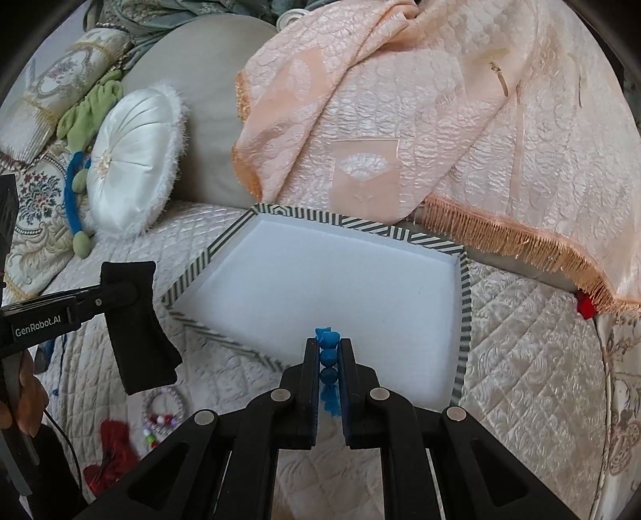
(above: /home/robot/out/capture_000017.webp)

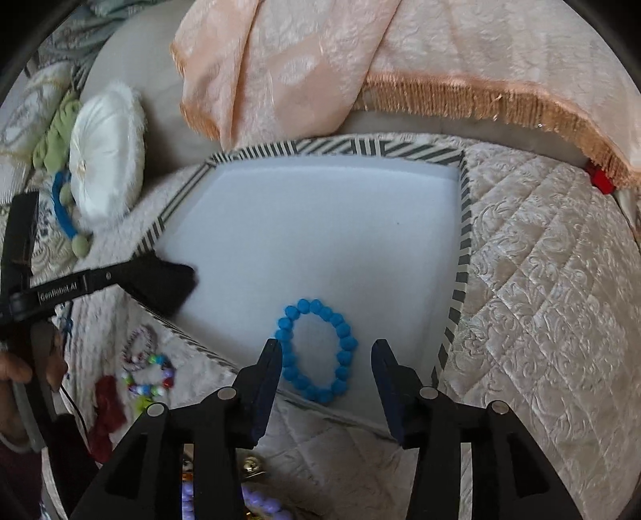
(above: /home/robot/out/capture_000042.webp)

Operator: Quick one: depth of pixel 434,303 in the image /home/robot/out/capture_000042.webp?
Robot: From the lens, pixel 434,303 in the image /home/robot/out/capture_000042.webp is about 15.1 centimetres away.
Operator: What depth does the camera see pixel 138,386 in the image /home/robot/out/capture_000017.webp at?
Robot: Looking through the camera, pixel 138,386 in the image /home/robot/out/capture_000017.webp is about 13.0 centimetres away.
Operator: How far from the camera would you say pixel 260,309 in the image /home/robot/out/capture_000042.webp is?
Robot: The distance between the lens and pixel 260,309 in the image /home/robot/out/capture_000042.webp is 18.7 centimetres.
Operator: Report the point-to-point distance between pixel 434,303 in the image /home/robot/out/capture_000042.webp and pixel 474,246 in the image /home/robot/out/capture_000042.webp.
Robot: Measured point to point, pixel 434,303 in the image /home/robot/out/capture_000042.webp and pixel 474,246 in the image /home/robot/out/capture_000042.webp are 6.4 centimetres apart.
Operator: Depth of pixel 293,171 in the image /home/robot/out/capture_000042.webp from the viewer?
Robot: Relative to the camera, pixel 293,171 in the image /home/robot/out/capture_000042.webp sits at a depth of 27.1 centimetres.
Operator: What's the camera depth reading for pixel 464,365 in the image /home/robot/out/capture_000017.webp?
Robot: The estimated depth of pixel 464,365 in the image /home/robot/out/capture_000017.webp from the camera is 19.0 centimetres.
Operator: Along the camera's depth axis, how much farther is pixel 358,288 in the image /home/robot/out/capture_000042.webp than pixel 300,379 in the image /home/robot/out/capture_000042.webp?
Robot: Subtracting the depth of pixel 300,379 in the image /home/robot/out/capture_000042.webp from that of pixel 358,288 in the image /home/robot/out/capture_000042.webp gives 2.6 centimetres.
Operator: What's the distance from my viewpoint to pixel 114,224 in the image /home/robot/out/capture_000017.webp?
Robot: Looking through the camera, pixel 114,224 in the image /home/robot/out/capture_000017.webp is about 38.0 centimetres away.
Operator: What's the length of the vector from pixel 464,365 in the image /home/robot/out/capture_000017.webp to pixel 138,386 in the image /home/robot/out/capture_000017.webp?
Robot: distance from pixel 464,365 in the image /home/robot/out/capture_000017.webp to pixel 138,386 in the image /home/robot/out/capture_000017.webp is roughly 26.9 centimetres
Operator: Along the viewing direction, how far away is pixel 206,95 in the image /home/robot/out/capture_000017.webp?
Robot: The camera is separated from pixel 206,95 in the image /home/robot/out/capture_000017.webp by 34.5 centimetres.
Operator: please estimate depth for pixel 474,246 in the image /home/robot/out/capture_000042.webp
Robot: From where the picture was taken, pixel 474,246 in the image /home/robot/out/capture_000042.webp is about 16.7 centimetres away.
